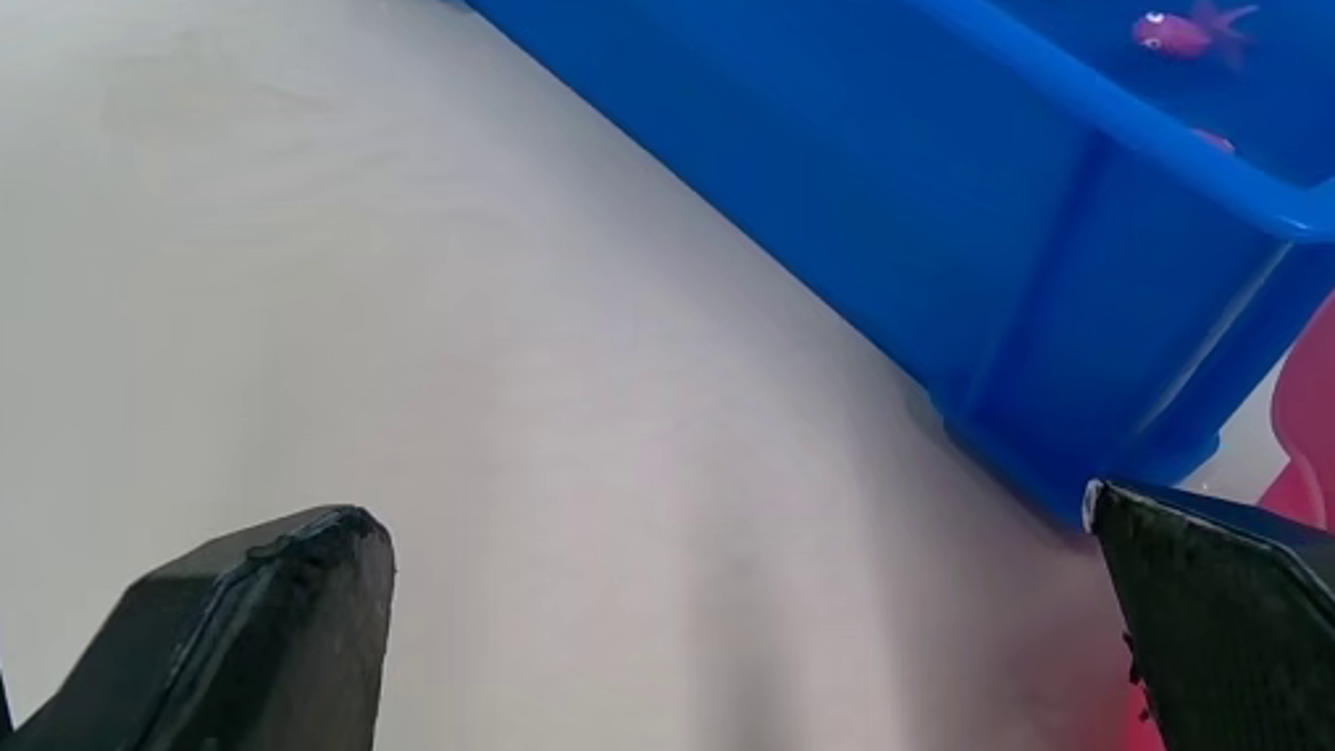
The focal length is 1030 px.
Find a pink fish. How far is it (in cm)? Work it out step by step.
Location: (1210, 30)
Edge pixels: (1144, 17), (1249, 39)
Span in pixels = sqrt((1249 - 1144)^2 + (39 - 17)^2) = 107 px
Physical span: about 3.0 cm
Distance = focal length * physical span / span in pixels = 1030 * 3.0 / 107 = 28.9 cm
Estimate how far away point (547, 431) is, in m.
0.21
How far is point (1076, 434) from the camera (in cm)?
19.3
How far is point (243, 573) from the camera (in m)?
0.07
